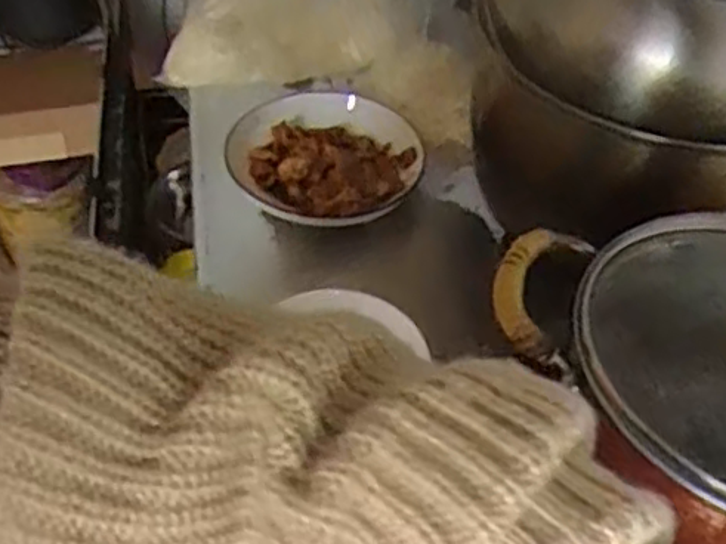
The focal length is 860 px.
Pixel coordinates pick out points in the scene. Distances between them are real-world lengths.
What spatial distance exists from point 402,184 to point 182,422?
585 mm

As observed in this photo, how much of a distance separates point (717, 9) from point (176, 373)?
510 mm

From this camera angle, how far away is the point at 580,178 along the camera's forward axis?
0.716 meters

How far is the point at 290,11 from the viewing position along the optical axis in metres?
0.773

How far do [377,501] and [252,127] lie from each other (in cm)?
64.3

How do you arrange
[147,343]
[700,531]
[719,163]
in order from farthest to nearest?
[719,163] > [700,531] > [147,343]

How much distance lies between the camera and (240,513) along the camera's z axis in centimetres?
18.8

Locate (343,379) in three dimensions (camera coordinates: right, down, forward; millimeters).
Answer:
(-4, 25, 199)

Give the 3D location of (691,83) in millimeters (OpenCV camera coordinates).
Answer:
(225, -129, 587)

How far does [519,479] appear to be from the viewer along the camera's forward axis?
0.173 meters

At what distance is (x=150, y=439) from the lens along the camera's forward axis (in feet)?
0.584

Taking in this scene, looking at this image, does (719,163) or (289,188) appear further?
(289,188)

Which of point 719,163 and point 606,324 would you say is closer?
point 606,324

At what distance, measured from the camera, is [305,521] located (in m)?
0.168

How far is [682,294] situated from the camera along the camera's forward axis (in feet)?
1.682

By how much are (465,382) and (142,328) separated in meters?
0.072

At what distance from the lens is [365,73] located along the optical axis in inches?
34.15

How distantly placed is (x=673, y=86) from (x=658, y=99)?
0.014 meters

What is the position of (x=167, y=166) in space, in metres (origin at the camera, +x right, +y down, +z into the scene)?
(-0.288, -0.156, 1.279)

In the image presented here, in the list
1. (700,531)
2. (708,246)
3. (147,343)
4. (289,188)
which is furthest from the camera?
(289,188)

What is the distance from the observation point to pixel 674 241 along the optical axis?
503mm

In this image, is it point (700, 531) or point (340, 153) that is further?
point (340, 153)

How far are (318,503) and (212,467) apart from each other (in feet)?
0.081
